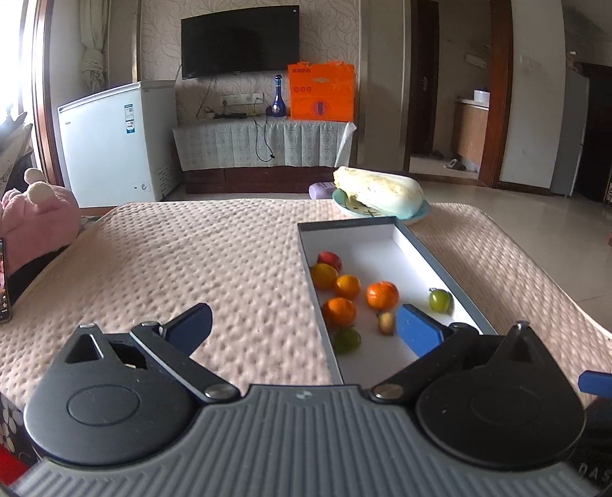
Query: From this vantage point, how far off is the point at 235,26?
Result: Around 166.2 centimetres
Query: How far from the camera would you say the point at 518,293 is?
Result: Around 34.9 centimetres
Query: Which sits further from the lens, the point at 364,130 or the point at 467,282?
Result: The point at 364,130
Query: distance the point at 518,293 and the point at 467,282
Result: Around 9.3 centimetres
